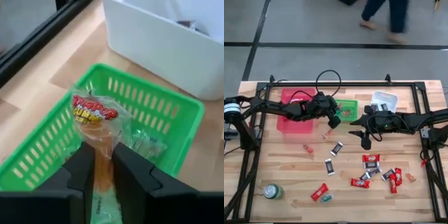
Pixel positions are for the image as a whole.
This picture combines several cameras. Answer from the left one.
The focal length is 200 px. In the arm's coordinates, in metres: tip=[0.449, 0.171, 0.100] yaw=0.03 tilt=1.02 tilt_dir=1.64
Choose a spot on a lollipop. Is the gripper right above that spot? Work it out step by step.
Lollipop: pixel (95, 118)
Going straight down, the gripper lands at: (102, 149)
Offset right in the picture ≈ -0.003 m
Offset up in the picture ≈ 0.005 m
Picture right, in the arm's axes = (cos(yaw), sin(yaw)) = (cos(0.03), sin(0.03)) = (1.000, 0.030)
Picture up, in the arm's axes = (-sin(yaw), cos(yaw)) = (-0.030, 1.000)
Move = offset right · picture right + offset up · picture up = -0.003 · (1.000, 0.030) + 0.005 · (-0.030, 1.000) = (-0.003, 0.005) m
New position = tip + move = (0.449, 0.171) + (-0.003, 0.005) = (0.446, 0.176) m
Length of the move = √((-0.003)² + 0.005²) = 0.006 m
Lined up (within 0.02 m)? 0.006 < 0.02, so yes
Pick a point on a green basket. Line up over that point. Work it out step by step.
Green basket: pixel (39, 163)
Going straight down, the gripper lands at: (102, 149)
Offset right in the picture ≈ -0.056 m
Offset up in the picture ≈ 0.026 m (as if seen from straight overhead; perspective puts the point's pixel below the landing spot)
Picture right, in the arm's axes = (cos(yaw), sin(yaw)) = (cos(0.03), sin(0.03)) = (1.000, 0.030)
Picture up, in the arm's axes = (-sin(yaw), cos(yaw)) = (-0.030, 1.000)
Move = offset right · picture right + offset up · picture up = -0.056 · (1.000, 0.030) + 0.026 · (-0.030, 1.000) = (-0.057, 0.024) m
New position = tip + move = (0.449, 0.171) + (-0.057, 0.024) = (0.392, 0.195) m
Length of the move = √((-0.057)² + 0.024²) = 0.062 m
Lined up before moving (within 0.02 m)? 0.062 ≥ 0.02, so no
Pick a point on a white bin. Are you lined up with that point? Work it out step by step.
White bin: pixel (175, 52)
Going straight down, the gripper lands at: (102, 149)
Offset right in the picture ≈ 0.089 m
Offset up in the picture ≈ 0.136 m
Picture right, in the arm's axes = (cos(yaw), sin(yaw)) = (cos(0.03), sin(0.03)) = (1.000, 0.030)
Picture up, in the arm's axes = (-sin(yaw), cos(yaw)) = (-0.030, 1.000)
Move = offset right · picture right + offset up · picture up = 0.089 · (1.000, 0.030) + 0.136 · (-0.030, 1.000) = (0.085, 0.139) m
New position = tip + move = (0.449, 0.171) + (0.085, 0.139) = (0.534, 0.310) m
Length of the move = √(0.085² + 0.139²) = 0.163 m
Lined up (within 0.02 m)? 0.163 ≥ 0.02, so no
